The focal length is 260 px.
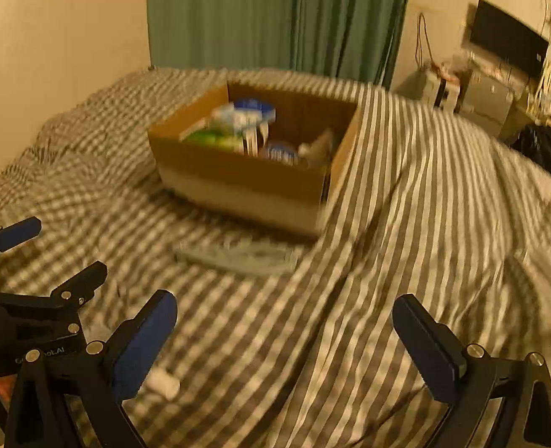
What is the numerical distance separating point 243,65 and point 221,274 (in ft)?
5.140

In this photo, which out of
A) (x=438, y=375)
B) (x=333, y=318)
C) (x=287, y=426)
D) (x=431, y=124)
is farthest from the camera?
(x=431, y=124)

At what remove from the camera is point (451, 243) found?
266 mm

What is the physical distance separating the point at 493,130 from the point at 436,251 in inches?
75.38

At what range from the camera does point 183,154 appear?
10.33 inches

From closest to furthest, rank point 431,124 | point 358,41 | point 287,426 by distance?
1. point 287,426
2. point 431,124
3. point 358,41

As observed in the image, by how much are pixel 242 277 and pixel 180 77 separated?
70.4 centimetres

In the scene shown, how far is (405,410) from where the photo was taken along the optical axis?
0.155 m

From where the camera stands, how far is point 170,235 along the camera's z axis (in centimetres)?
28.9

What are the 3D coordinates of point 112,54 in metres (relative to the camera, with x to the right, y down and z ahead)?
(-0.521, -0.526, 0.563)

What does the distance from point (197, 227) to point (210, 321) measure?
0.131 metres

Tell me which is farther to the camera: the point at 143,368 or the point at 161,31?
the point at 161,31

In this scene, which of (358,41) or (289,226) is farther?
(358,41)

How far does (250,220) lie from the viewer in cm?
29.9

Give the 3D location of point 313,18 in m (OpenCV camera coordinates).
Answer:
(0.310, -1.774, 1.713)

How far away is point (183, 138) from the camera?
1.043 feet

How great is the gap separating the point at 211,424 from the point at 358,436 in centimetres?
12.0

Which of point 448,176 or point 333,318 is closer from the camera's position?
point 333,318

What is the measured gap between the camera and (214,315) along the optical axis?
216 millimetres

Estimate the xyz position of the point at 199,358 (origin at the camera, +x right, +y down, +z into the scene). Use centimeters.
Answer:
(-6.5, 11.4, 19.3)

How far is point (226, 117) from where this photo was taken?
11.59 inches

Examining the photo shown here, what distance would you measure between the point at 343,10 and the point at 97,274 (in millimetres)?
2428

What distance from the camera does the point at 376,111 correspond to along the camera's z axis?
49.7 cm
